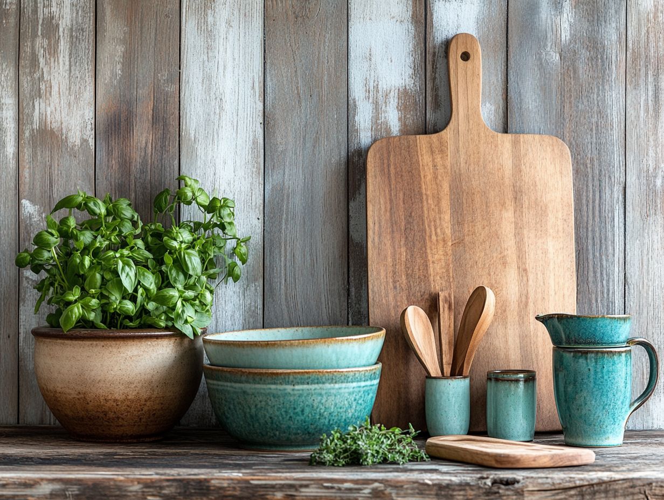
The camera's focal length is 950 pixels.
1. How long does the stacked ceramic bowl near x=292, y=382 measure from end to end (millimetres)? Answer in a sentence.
Physically, the stacked ceramic bowl near x=292, y=382 is about 202 mm in length.
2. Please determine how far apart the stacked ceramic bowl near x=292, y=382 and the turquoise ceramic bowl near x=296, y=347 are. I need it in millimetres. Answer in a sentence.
Taking depth into account, the stacked ceramic bowl near x=292, y=382 and the turquoise ceramic bowl near x=296, y=347 are 41 mm apart.
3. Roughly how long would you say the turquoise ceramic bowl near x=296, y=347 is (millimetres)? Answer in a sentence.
Measured end to end, the turquoise ceramic bowl near x=296, y=347 is approximately 206 mm.
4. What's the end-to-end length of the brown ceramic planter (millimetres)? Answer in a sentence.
Tip to tip, the brown ceramic planter measures about 198 mm.
